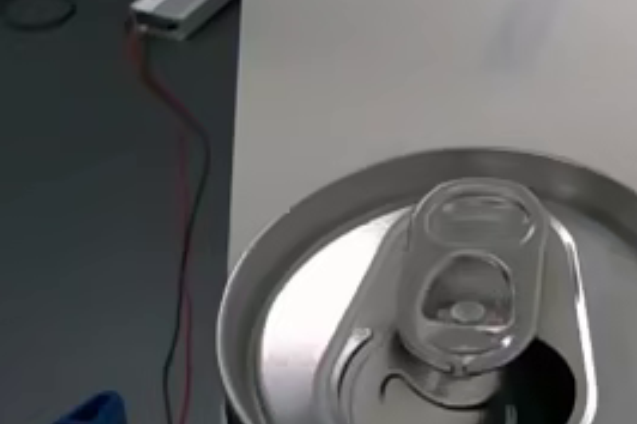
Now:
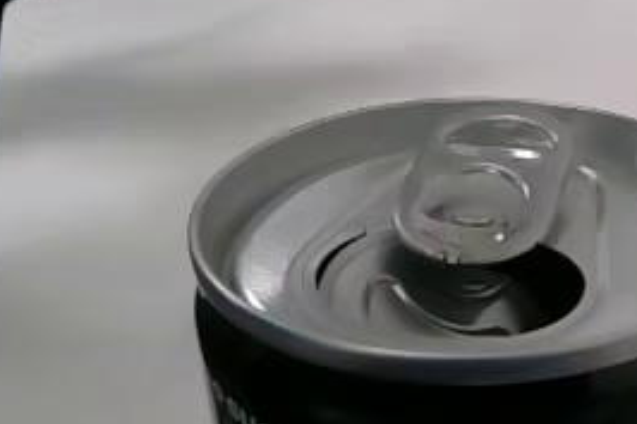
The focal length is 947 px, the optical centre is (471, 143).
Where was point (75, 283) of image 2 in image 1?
out of view
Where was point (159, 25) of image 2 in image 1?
out of view
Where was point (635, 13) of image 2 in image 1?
out of view
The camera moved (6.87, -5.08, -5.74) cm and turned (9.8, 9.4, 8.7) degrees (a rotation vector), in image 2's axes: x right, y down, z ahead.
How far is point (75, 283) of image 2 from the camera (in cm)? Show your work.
Same point in image 1: out of view, so can't triangulate
Depth ≈ 42.9 cm
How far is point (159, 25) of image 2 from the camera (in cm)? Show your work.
Same point in image 1: out of view, so can't triangulate
Depth ≈ 73.4 cm
